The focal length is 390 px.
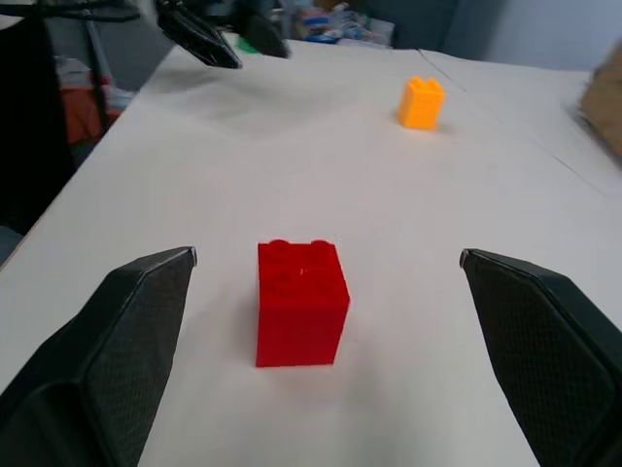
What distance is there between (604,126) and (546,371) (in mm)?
465

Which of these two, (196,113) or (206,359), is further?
(196,113)

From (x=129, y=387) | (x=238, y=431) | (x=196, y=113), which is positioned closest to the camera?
(x=129, y=387)

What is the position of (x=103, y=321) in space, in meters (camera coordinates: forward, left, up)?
(0.061, 0.033, -0.014)

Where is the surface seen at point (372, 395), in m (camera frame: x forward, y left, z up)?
(0.144, -0.025, -0.062)

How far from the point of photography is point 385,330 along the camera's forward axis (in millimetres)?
169

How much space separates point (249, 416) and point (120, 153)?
0.212m

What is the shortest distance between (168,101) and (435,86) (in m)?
0.248

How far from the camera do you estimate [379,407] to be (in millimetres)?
141

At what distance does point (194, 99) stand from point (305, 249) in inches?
10.63

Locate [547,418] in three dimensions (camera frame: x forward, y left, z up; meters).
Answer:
(0.066, -0.042, -0.033)

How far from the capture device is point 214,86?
15.60 inches

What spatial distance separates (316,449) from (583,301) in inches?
3.77

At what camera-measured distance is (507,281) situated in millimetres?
80

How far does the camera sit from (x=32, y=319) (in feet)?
0.499

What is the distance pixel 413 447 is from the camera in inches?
5.08

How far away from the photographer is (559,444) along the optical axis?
0.209ft

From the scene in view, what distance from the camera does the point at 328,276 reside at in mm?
137

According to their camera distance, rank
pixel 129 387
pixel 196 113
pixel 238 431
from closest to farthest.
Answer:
pixel 129 387
pixel 238 431
pixel 196 113

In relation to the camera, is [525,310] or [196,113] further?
[196,113]

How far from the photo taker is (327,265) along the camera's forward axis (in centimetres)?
14.1

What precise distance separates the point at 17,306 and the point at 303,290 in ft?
0.399

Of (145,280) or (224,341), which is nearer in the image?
(145,280)
